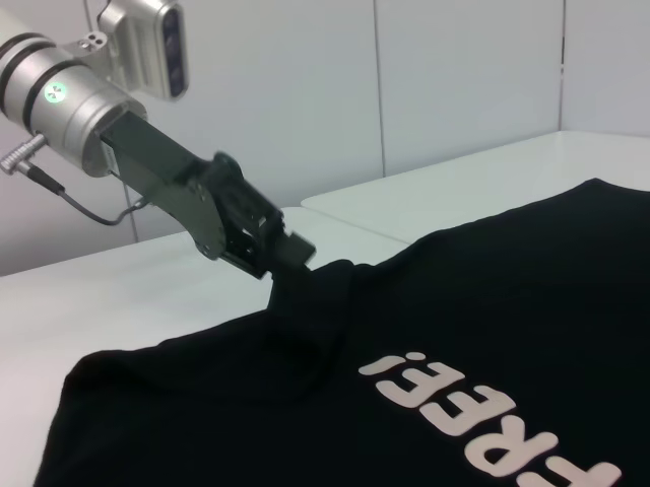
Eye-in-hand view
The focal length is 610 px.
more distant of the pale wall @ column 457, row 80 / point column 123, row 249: pale wall @ column 457, row 80
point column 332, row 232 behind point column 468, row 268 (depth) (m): 0.164
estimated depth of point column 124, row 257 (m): 0.738
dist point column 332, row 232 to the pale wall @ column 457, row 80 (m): 0.442
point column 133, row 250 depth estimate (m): 0.761
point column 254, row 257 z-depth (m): 0.460
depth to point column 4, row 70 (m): 0.442
